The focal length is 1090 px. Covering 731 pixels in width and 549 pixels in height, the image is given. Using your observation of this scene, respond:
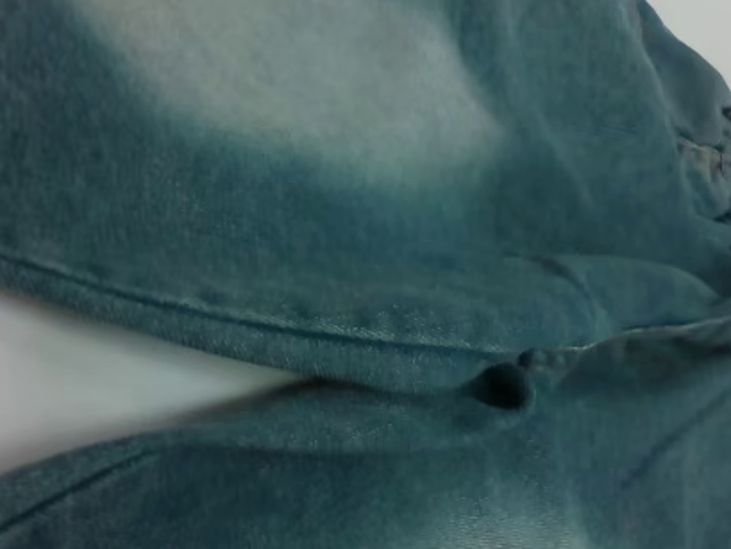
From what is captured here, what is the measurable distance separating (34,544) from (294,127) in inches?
5.95

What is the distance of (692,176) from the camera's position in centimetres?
51.9

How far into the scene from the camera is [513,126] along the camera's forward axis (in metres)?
0.41

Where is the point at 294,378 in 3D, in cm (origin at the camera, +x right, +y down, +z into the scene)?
(-1.8, 2.6, 26.9)

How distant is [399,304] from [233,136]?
0.204 ft

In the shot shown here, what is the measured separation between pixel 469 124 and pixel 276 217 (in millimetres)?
118

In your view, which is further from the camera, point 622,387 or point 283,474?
point 622,387

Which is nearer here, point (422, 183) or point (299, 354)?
point (299, 354)

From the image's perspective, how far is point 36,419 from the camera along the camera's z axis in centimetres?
21.0

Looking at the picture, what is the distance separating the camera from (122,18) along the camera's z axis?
269 millimetres

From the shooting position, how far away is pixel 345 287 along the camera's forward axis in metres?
0.29

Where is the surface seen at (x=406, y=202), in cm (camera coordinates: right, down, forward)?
(1.3, -2.2, 34.1)

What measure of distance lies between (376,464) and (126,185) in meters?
0.10

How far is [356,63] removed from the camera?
346 millimetres

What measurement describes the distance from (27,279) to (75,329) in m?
0.02

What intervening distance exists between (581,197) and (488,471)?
0.15 m

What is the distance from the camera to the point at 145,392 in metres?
0.23

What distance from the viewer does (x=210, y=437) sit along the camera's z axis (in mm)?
227

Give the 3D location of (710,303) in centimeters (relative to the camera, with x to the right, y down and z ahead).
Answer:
(13.2, 1.2, 43.5)

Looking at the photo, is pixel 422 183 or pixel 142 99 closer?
pixel 142 99

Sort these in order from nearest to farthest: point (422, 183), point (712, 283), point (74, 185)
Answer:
point (74, 185) < point (422, 183) < point (712, 283)

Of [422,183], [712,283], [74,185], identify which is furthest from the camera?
[712,283]

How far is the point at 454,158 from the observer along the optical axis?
14.60 inches
